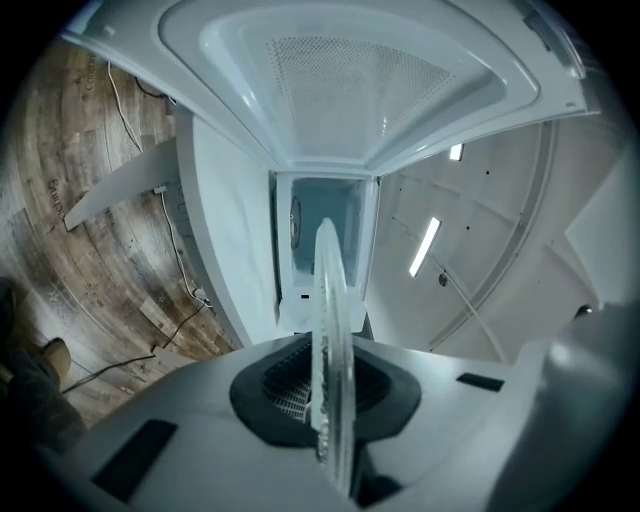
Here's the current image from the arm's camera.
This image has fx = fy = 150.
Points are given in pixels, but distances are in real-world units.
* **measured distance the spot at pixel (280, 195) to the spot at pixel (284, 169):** 0.057 meters.
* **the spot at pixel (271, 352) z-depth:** 0.074 meters.
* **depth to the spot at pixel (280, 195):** 0.315 meters.
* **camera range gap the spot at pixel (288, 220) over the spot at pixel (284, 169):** 0.050 meters.
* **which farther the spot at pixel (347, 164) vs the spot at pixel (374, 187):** The spot at pixel (374, 187).
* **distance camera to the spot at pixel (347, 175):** 0.309 meters.
